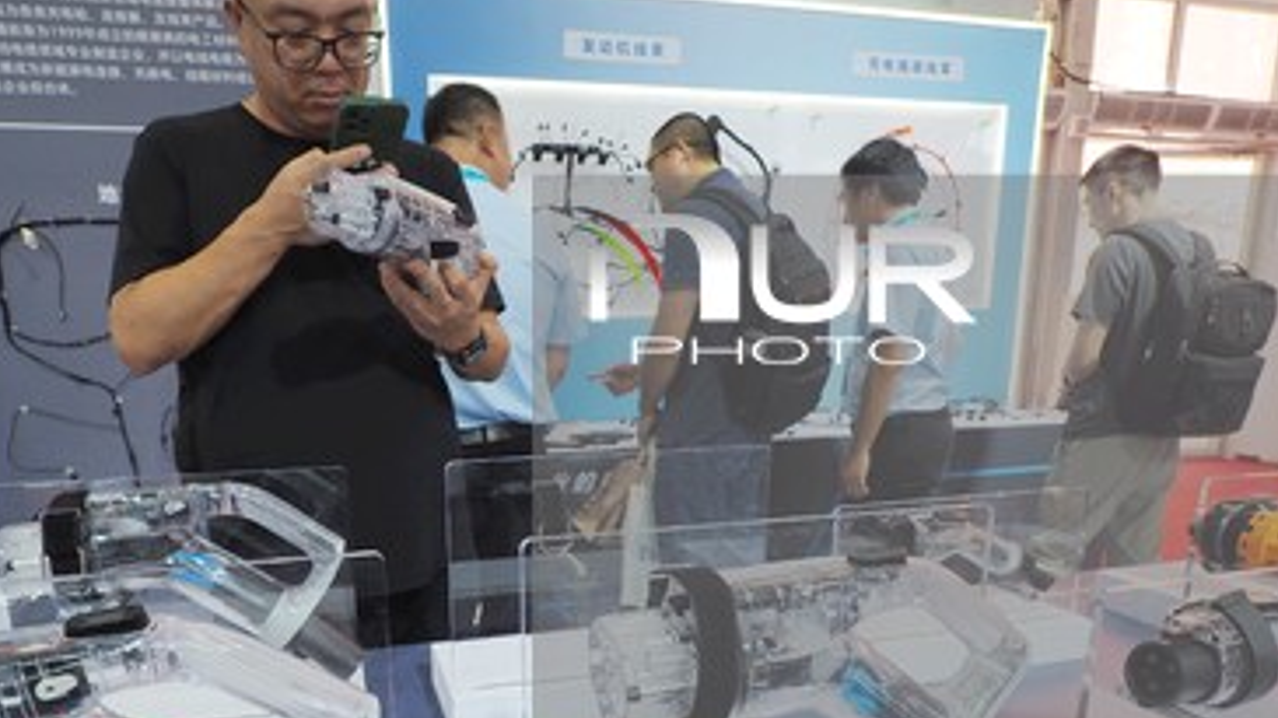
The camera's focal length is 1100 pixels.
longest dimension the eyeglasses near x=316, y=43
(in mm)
142 mm
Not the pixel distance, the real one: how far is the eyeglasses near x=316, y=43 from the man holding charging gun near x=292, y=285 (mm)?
238 mm
